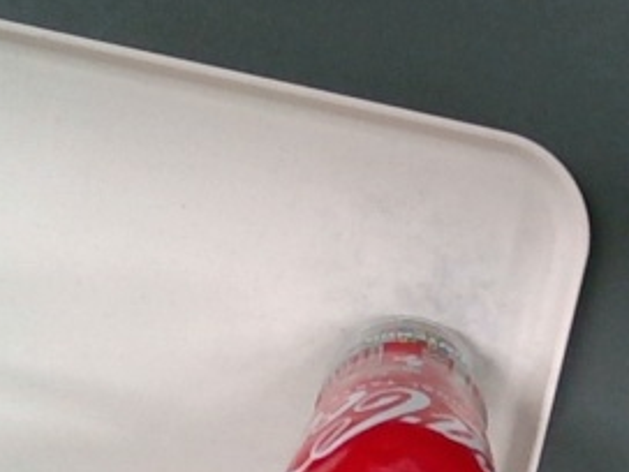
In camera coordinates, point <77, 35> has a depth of 31.8 centimetres.
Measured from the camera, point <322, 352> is 30.6 centimetres away.
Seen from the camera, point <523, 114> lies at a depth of 30.1 centimetres.
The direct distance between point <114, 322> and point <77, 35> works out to 9.8 centimetres.
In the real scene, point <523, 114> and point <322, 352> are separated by 10.6 centimetres, point to point.
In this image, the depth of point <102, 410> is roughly 31.5 centimetres.
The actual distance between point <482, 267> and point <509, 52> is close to 7.3 centimetres.
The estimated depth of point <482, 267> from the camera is 30.0 centimetres.
